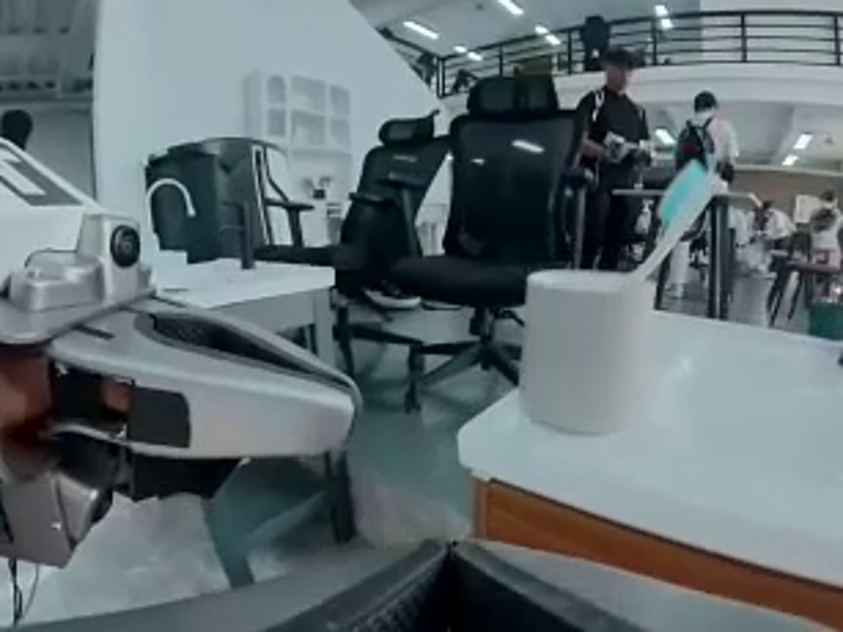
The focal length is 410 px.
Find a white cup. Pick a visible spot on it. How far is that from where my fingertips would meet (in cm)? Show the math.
Where the fingertips would meet: pixel (424, 529), depth ≈ 10.7 cm
White cup: pixel (586, 347), depth ≈ 23.9 cm
Ahead = object depth − fingertip depth = 23.9 − 10.7 = 13.2 cm
Right of the fingertips ≈ 8.8 cm
Down from the fingertips ≈ -4.5 cm
Total distance = √(ahead² + right² + down²) = √(13.2² + 8.8² + (-4.5)²) = 16.5 cm
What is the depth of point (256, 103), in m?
3.192
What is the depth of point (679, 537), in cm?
19.8
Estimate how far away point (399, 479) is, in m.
1.073
